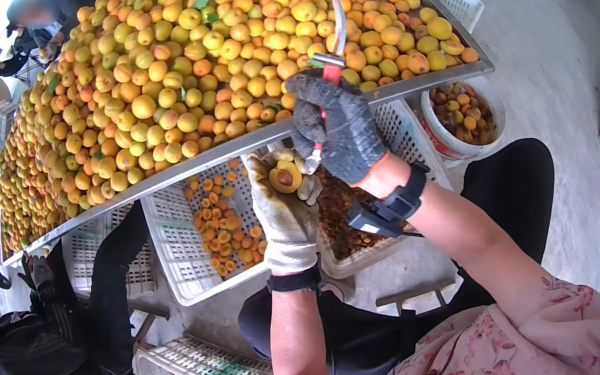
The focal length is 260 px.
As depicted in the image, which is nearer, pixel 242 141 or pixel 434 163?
pixel 242 141

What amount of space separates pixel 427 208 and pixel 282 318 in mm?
221

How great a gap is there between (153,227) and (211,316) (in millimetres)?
390

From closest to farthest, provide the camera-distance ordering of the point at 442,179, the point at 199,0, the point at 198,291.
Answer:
the point at 199,0 → the point at 442,179 → the point at 198,291

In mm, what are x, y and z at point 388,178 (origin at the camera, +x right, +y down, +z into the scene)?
(90, -9, 249)

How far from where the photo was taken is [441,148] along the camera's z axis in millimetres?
637

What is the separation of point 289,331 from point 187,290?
43.9cm

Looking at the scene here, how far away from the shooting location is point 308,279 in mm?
304

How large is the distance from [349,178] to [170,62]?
1.460 feet

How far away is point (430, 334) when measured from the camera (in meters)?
0.346

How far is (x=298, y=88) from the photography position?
23.5 cm

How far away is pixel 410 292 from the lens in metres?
0.710

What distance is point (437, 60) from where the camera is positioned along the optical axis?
0.385 m

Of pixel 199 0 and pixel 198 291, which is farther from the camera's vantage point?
pixel 198 291

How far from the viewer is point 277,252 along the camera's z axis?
0.296m

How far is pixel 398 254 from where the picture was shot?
2.457 feet

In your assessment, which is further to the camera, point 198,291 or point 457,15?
point 457,15

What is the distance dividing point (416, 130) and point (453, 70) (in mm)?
198

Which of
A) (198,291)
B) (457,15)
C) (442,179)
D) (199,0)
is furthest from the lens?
(457,15)

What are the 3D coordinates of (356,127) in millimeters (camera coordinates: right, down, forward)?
(52, -56, 229)

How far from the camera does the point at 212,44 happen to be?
433 millimetres

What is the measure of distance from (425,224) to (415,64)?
307 mm

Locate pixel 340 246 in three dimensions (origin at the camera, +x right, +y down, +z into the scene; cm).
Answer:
(12.2, 17.8, 74.9)
